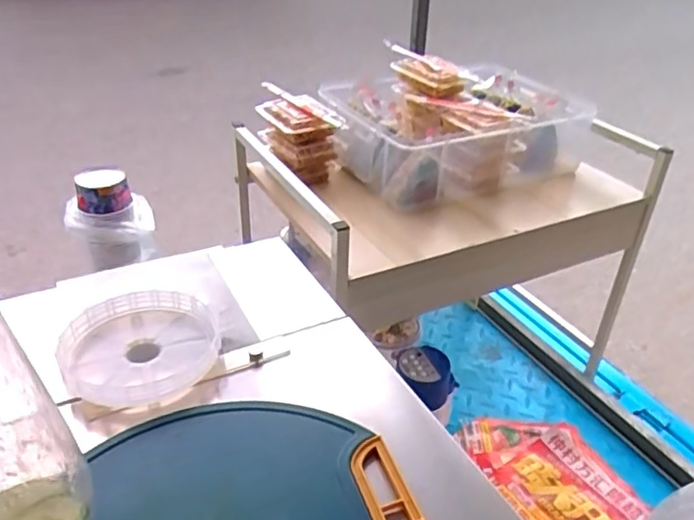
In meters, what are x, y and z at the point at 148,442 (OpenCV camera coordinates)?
(-0.140, 0.128, 0.421)

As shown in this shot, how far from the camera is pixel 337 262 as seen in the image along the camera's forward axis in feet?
2.145

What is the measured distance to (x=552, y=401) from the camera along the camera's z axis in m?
1.002

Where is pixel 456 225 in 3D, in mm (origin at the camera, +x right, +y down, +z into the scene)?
(145, -45, 790)

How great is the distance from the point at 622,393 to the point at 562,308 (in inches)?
42.19

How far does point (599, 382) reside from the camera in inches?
40.57

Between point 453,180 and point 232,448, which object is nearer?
point 232,448

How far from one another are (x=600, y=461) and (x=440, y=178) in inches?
19.73

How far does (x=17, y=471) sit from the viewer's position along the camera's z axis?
1.110ft

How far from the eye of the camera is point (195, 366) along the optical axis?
1.510 feet

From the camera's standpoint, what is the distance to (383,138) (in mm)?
774

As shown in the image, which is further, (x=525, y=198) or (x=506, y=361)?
(x=506, y=361)

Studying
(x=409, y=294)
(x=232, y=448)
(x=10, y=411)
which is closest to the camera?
(x=10, y=411)

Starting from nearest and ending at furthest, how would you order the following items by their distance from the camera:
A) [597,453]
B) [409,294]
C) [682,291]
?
1. [409,294]
2. [597,453]
3. [682,291]

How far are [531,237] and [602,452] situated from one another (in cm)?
39.3

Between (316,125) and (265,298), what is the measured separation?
0.253m

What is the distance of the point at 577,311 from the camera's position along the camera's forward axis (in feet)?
6.768

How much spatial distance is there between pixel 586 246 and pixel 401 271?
0.308m

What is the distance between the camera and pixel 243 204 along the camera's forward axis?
94.5 cm

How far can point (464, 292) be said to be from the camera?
0.751 metres

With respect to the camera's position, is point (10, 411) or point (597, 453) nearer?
point (10, 411)

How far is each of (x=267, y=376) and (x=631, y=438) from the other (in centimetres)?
68.9

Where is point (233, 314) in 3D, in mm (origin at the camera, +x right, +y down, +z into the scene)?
(-119, 57, 623)
